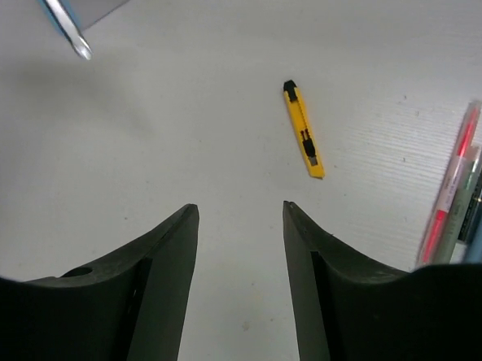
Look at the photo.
### If an object sitting exactly at the photo's centre swapped places with the red pen located at (455, 169), which way would that object move, right or left? Return JSON.
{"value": "right"}

### Where should a highlight box go to cover the red pen located at (455, 169), left or right? Return JSON.
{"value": "right"}

### What sign is the pale green pen located at (476, 153)'s horizontal offset from centre if rightward counts as positive, negative or positive? Return JSON.
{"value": "positive"}

### If the pale green pen located at (476, 153) were shoved to the left across the picture, would it head toward the edge or the middle? Return JSON.
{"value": "the middle"}

